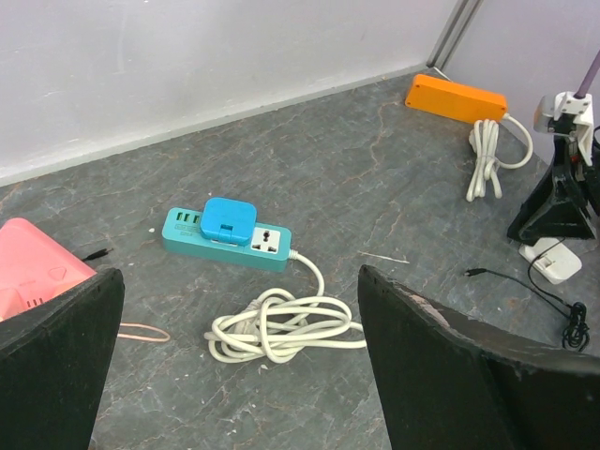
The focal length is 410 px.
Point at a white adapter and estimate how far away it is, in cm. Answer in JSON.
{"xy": [560, 264], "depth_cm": 53.5}
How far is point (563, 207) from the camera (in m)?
0.467
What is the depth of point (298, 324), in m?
0.466
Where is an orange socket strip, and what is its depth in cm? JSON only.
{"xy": [465, 103], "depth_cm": 68.3}
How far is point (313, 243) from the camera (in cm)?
54.3
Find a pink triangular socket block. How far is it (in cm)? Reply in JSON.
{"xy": [32, 269], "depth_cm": 41.4}
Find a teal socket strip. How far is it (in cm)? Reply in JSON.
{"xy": [263, 253], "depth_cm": 49.4}
